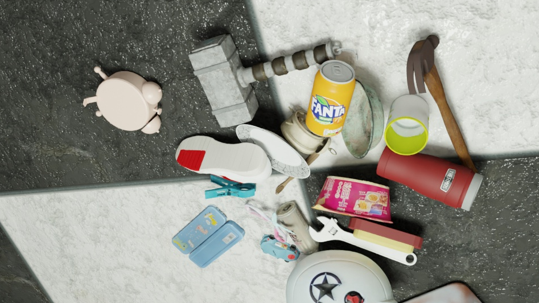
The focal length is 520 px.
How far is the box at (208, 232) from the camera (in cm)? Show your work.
Opposite edges: (191, 260), (234, 221)
True size parallel to the image plane ≈ 15.6 cm
Apparent size = √((234 − 191)² + (260 − 221)²) = 58 px
Distance = focal length × true size ÷ apparent size = 520 × 15.6 ÷ 58 = 139.9 cm
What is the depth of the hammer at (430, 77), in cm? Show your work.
Opposite edges: (430, 34), (469, 168)
True size parallel to the image plane ≈ 27.1 cm
Apparent size = √((469 − 430)² + (168 − 34)²) = 140 px
Distance = focal length × true size ÷ apparent size = 520 × 27.1 ÷ 140 = 100.7 cm
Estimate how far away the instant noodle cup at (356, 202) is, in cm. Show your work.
Opposite edges: (312, 207), (392, 221)
True size parallel to the image plane ≈ 17.6 cm
Apparent size = √((392 − 312)² + (221 − 207)²) = 81 px
Distance = focal length × true size ÷ apparent size = 520 × 17.6 ÷ 81 = 113.0 cm
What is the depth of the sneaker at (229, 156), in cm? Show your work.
Opposite edges: (175, 152), (271, 167)
True size parallel to the image plane ≈ 22.6 cm
Apparent size = √((271 − 175)² + (167 − 152)²) = 97 px
Distance = focal length × true size ÷ apparent size = 520 × 22.6 ÷ 97 = 121.2 cm
